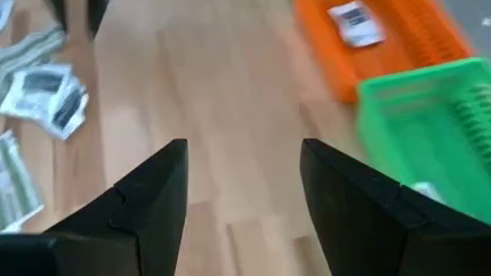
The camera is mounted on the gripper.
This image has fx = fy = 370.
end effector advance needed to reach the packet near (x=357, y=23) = 29 cm
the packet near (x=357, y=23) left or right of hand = right
